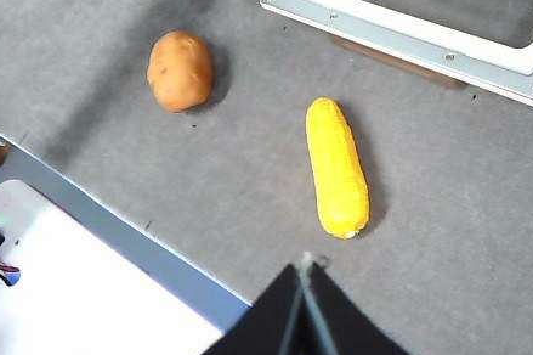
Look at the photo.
> Tell me if the corn cob is wider than 1.1 inches.
yes
